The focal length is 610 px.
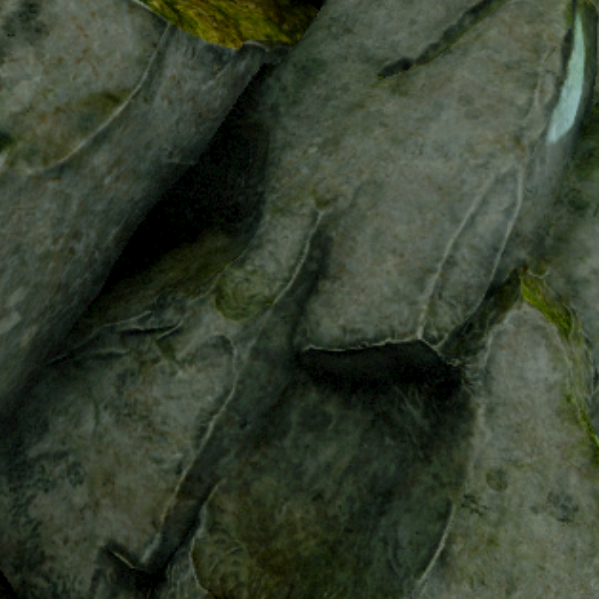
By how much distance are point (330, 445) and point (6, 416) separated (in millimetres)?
2264

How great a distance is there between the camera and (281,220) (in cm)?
432

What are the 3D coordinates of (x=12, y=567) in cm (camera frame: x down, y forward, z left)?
(161, 438, 177)

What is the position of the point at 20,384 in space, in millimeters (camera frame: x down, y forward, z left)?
(526, 4533, 1893)

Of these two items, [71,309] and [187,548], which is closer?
[187,548]

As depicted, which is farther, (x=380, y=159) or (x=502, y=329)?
(x=380, y=159)

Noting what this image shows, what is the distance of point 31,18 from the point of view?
3.16 m

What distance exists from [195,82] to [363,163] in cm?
137

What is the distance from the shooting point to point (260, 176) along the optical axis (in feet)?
15.8

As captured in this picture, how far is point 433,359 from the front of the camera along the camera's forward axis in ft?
13.0

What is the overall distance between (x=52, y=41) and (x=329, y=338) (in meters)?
2.45

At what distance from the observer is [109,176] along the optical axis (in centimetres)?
407

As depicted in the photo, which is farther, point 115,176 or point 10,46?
point 115,176

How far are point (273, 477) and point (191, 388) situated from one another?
81 cm

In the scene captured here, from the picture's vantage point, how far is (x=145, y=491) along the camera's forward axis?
13.5 ft

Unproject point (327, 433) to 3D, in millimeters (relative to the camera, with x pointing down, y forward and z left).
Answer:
(863, 4377, -206)

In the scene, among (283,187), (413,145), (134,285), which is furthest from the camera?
(134,285)

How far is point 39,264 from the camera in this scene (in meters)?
3.89

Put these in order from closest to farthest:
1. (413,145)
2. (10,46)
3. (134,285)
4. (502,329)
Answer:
(10,46) → (502,329) → (413,145) → (134,285)

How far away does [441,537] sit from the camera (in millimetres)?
3651

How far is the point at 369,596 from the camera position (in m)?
3.79

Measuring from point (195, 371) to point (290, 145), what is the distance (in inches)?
71.3

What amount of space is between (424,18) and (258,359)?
2.99 m
